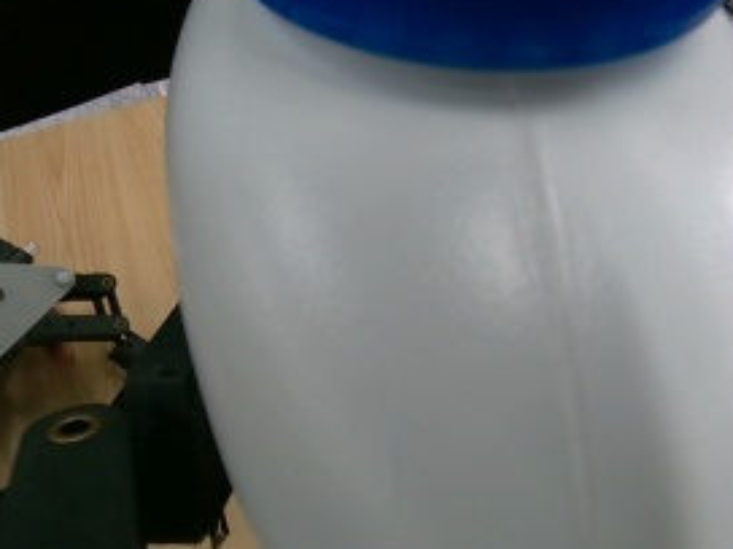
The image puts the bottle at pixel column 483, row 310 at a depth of six centimetres.
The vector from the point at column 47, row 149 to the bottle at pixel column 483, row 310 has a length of forty-seven centimetres.
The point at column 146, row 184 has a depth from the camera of forty-two centimetres.
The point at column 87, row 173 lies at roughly forty-two centimetres from the camera.
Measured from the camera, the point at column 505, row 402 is six centimetres away.
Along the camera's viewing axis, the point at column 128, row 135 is forty-five centimetres out.
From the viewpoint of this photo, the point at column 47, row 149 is forty-four centimetres away.
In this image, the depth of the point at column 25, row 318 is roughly twenty-one centimetres.
